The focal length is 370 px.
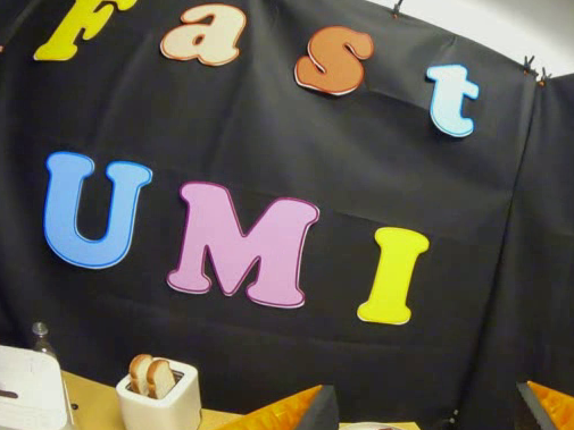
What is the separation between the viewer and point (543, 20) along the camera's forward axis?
1.310 metres

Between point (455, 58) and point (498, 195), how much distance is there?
0.547 meters

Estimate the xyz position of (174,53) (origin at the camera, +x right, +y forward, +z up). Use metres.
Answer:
(-0.364, 0.917, 0.498)

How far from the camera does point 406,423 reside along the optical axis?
75.7 centimetres

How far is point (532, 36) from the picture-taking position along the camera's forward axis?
1269 millimetres

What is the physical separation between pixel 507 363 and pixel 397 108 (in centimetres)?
91.5

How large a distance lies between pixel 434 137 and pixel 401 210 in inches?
10.73

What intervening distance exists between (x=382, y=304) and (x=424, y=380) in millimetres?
324

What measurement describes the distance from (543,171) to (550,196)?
10.6 cm

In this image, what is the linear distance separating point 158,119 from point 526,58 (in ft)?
4.342

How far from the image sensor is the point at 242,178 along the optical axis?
0.927 metres

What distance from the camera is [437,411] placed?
3.080 feet

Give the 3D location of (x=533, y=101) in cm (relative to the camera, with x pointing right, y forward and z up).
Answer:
(84.1, 102.4, 48.8)

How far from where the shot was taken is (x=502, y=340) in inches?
34.05

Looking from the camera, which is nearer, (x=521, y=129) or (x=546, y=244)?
(x=546, y=244)

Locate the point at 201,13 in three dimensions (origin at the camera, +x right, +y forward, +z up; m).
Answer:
(-0.321, 0.922, 0.659)

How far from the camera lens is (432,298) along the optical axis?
3.129 feet

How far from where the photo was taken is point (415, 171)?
0.969 m

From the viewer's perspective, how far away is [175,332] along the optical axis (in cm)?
89.4
